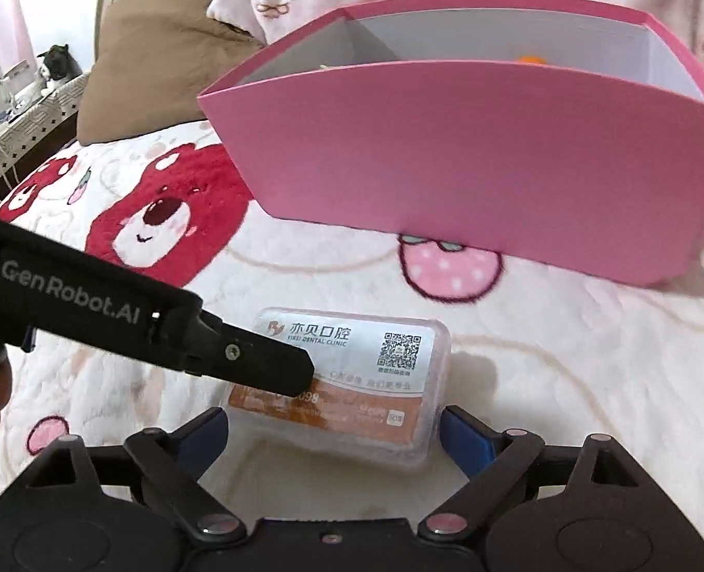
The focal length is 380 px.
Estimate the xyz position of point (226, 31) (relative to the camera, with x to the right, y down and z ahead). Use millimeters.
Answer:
(-142, -311, 366)

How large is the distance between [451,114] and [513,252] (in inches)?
3.47

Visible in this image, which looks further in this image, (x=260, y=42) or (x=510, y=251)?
(x=260, y=42)

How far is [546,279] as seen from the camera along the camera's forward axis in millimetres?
190

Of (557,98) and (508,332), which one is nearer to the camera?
(557,98)

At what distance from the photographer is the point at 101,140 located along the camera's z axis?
54.6 cm

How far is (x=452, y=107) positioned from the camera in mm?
143

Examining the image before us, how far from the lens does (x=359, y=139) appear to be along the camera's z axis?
0.179 m

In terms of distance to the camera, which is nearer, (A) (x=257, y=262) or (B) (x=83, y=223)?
(A) (x=257, y=262)

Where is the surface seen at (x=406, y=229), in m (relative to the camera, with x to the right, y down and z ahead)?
(0.032, -0.033, 0.223)

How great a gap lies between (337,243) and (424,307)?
74 millimetres

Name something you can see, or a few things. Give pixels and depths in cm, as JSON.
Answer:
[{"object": "bedside stand", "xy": [50, 112], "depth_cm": 87.3}, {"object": "pink box", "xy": [466, 158], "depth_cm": 16.3}, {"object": "brown pillow", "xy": [155, 71], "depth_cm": 44.0}]

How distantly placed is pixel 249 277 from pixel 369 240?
80 mm

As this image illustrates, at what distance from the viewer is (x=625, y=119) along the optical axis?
10.7cm

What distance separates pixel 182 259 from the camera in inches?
10.73

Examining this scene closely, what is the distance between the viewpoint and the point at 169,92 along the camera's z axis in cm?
43.4

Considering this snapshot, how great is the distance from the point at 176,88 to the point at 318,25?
26.7 centimetres

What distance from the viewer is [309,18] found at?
0.317 meters
